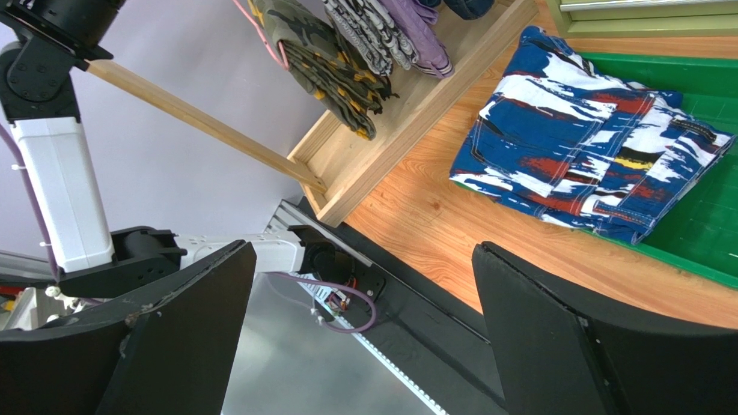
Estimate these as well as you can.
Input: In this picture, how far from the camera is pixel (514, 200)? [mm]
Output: Somewhere near 526 millimetres.
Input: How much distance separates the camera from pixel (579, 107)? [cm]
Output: Looks like 53.6 centimetres.
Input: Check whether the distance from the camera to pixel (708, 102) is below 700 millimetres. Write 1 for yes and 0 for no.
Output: 1
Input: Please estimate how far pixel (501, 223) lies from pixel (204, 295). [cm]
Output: Best guess: 56.9 centimetres.
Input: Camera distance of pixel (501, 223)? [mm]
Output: I'd estimate 615 millimetres.
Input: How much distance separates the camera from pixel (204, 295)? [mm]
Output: 107 millimetres or so.
